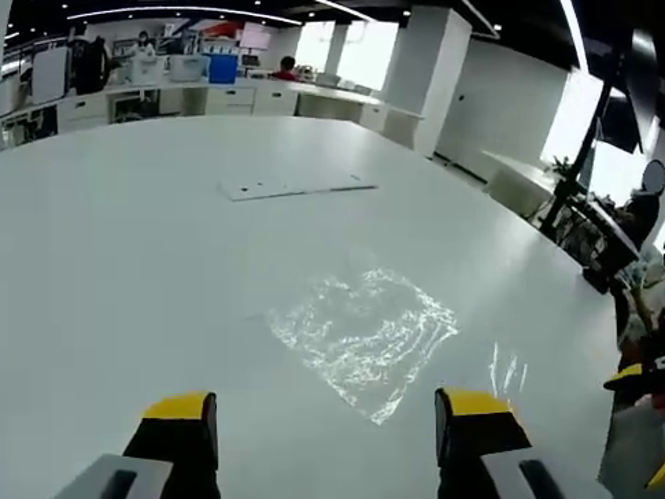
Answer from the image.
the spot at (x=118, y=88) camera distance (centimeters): 132.2
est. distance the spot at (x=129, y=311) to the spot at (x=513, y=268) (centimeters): 55.0
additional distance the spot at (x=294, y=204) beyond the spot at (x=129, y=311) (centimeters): 21.9
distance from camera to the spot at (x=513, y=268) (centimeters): 43.9
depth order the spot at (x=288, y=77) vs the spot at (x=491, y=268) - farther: spot at (x=288, y=77)
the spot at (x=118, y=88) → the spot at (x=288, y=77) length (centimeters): 247.2
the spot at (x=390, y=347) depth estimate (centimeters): 24.8
